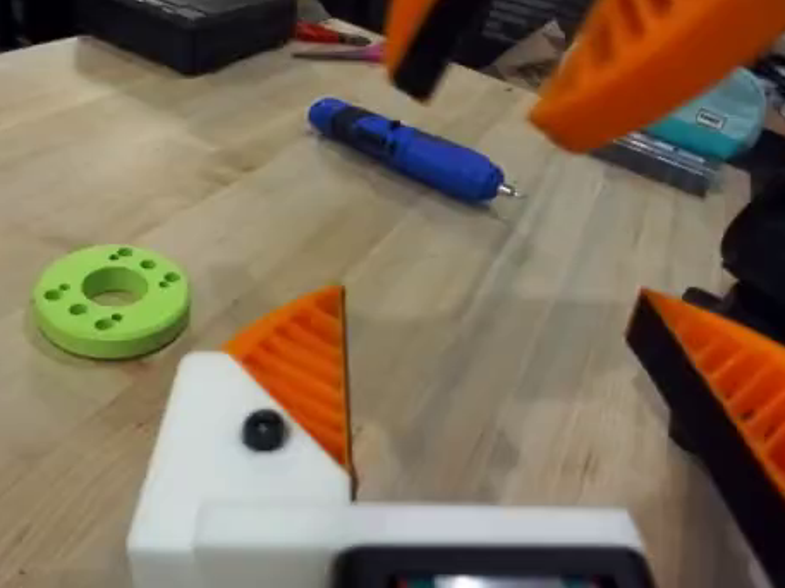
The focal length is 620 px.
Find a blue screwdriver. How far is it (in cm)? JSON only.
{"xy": [445, 165], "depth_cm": 57.9}
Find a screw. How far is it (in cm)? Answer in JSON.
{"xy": [261, 427], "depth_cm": 14.6}
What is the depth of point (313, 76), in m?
0.78
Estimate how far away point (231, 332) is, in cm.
39.8
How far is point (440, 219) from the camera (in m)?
0.57
